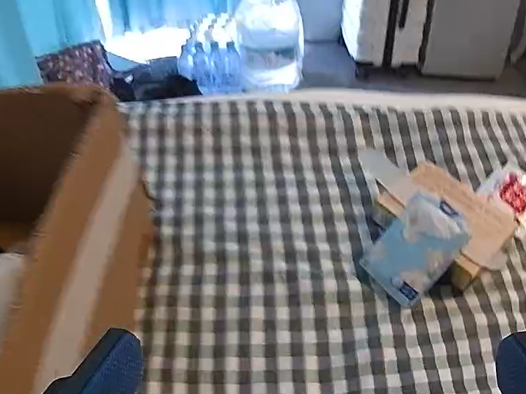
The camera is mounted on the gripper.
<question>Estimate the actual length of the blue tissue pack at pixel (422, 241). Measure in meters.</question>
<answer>0.078 meters.</answer>
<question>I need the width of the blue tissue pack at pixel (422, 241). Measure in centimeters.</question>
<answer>5.3 centimeters.</answer>
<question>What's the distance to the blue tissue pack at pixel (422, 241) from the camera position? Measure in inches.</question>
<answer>11.7 inches.</answer>
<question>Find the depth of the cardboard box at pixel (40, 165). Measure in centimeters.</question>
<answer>28.2 centimeters.</answer>
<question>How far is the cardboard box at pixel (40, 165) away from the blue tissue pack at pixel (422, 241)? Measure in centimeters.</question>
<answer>29.3 centimeters.</answer>
